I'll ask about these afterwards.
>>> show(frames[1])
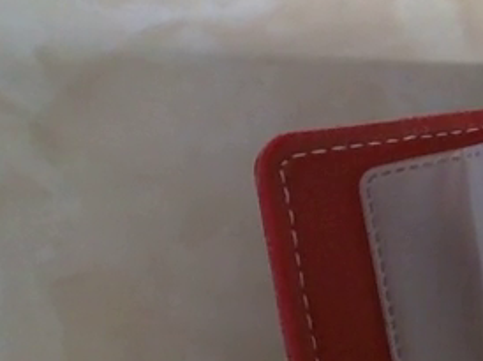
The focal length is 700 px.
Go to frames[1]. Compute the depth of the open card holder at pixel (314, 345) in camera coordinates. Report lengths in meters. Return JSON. {"result_m": 0.116}
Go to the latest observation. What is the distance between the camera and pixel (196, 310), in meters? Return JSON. {"result_m": 0.126}
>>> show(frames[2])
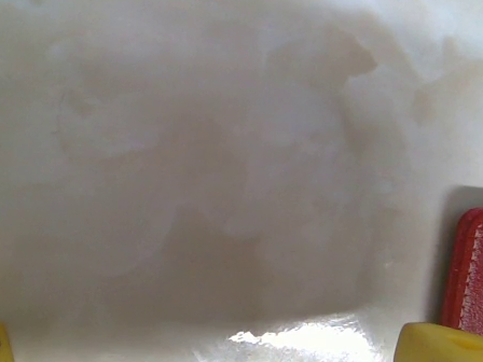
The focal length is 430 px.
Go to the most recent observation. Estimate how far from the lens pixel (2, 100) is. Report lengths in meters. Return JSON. {"result_m": 0.078}
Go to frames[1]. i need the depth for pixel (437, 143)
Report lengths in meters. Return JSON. {"result_m": 0.118}
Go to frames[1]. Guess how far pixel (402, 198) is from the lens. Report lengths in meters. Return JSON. {"result_m": 0.116}
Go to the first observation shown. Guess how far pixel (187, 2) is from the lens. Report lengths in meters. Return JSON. {"result_m": 0.126}
